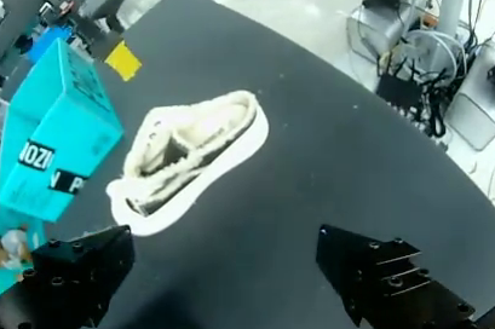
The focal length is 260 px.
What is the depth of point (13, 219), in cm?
49.2
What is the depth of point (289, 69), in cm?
37.9
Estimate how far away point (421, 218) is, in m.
0.216
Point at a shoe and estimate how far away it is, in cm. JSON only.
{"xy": [185, 146], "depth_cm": 30.4}
